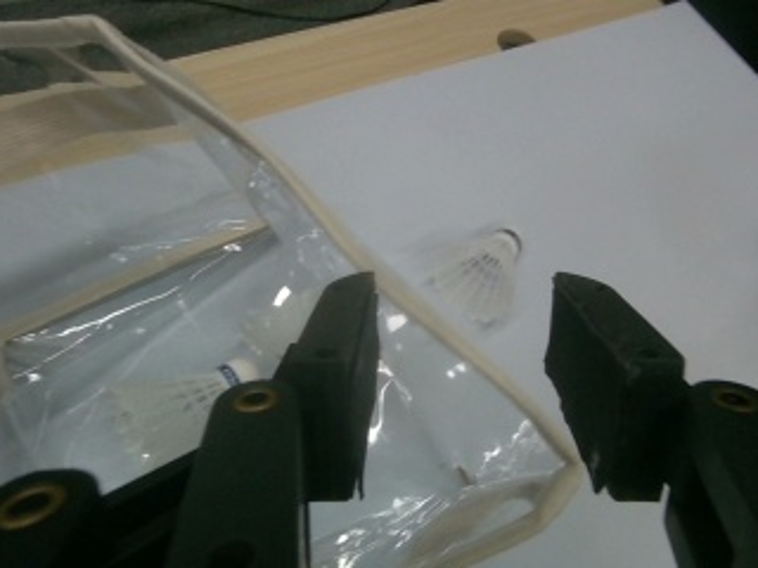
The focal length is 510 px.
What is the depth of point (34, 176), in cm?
34.6
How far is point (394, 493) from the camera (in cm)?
31.5
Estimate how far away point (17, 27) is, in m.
0.20
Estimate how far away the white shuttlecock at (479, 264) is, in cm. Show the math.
True size: about 5.5 cm
Edge pixels: (458, 246), (512, 292)
Apparent size = sqrt((512 - 458)^2 + (292 - 246)^2) = 71 px
Depth = focal length * true size / apparent size = 510 * 5.5 / 71 = 39.5 cm
